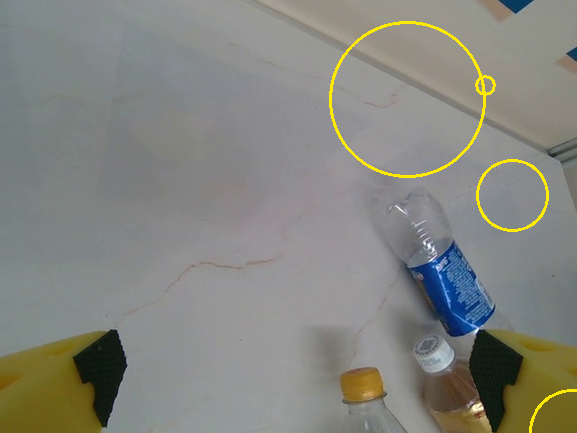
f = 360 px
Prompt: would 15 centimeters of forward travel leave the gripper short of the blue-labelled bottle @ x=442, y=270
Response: yep

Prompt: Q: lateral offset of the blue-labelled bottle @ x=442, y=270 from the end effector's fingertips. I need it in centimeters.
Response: right 13.6 centimeters

